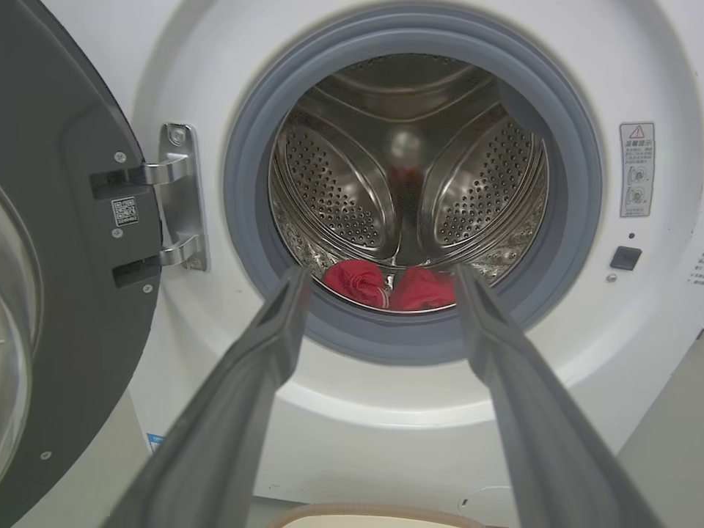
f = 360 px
The camera depth at the porthole at pixel (406, 345) is 40 cm.
Relative to the camera, the spot at (643, 237) sits at a depth of 30 cm.
The difference in camera distance, the spot at (205, 102) minus the spot at (12, 260), is 6 cm.
